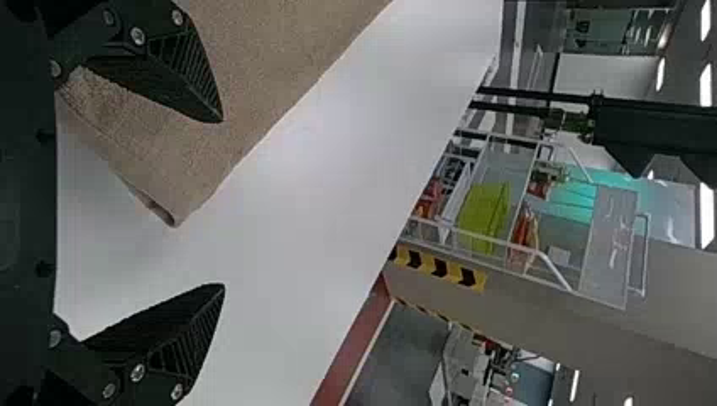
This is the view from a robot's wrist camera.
Say which is nearer to the lens: the point at (484, 351) or the point at (249, 58). Format: JSON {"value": "point at (249, 58)"}
Need the closer of the point at (460, 339) and the towel near (271, 58) to the camera. Format: JSON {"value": "towel near (271, 58)"}
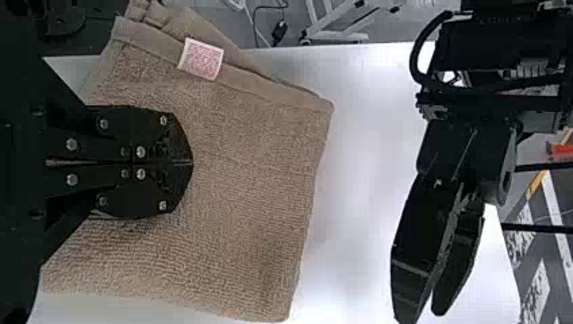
Say which is nearer to the lens: the point at (204, 31) or the point at (396, 87). Format: JSON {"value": "point at (204, 31)"}
Need the closer of the pinkish-white rectangular fabric label near (202, 60) and the point at (130, 251) to the camera. Format: JSON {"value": "point at (130, 251)"}
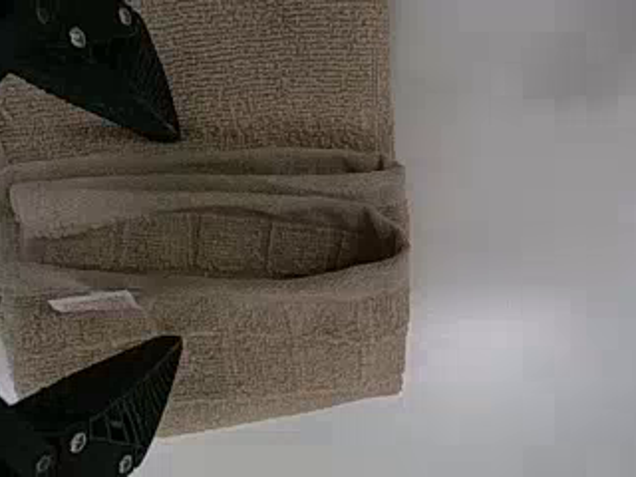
Say which is nearer to the lens: the point at (364, 112) or the point at (98, 372). Format: JSON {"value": "point at (98, 372)"}
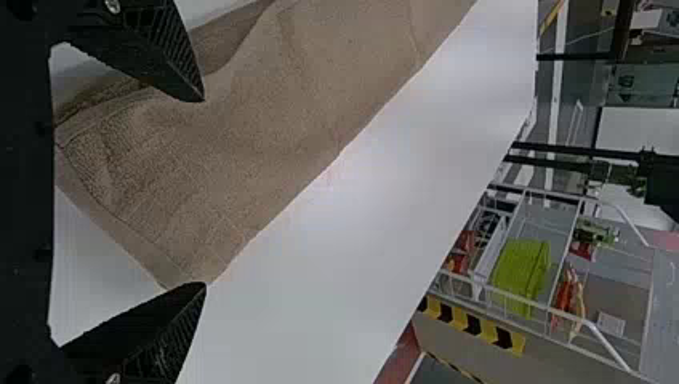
Say which is nearer to the lens: the point at (369, 248) or the point at (602, 84). Format: JSON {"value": "point at (369, 248)"}
